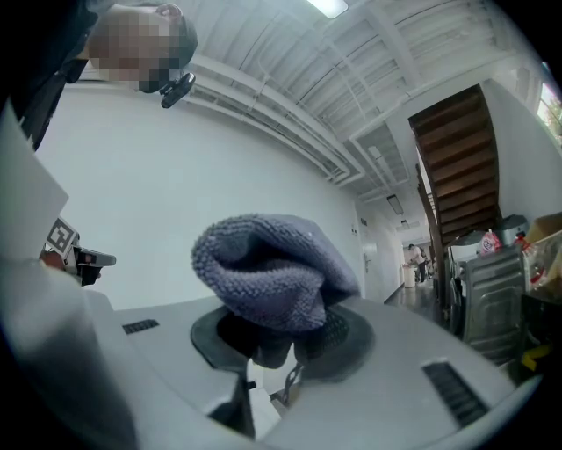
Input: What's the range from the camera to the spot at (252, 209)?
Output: 1047 mm.
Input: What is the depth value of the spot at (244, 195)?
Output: 1035 mm.
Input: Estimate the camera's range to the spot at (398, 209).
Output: 2711 mm.
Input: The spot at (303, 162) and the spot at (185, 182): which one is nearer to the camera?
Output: The spot at (185, 182).
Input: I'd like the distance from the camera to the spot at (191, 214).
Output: 755 mm.
